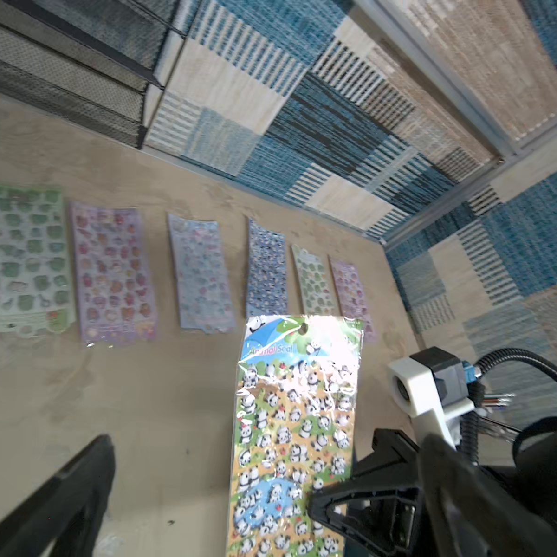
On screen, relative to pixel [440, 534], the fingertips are higher.
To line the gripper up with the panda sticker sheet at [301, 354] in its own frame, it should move 22 millimeters to the right and 62 millimeters down.
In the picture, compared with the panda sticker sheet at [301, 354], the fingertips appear lower.
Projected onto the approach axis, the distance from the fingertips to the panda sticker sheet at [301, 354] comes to 110 millimeters.
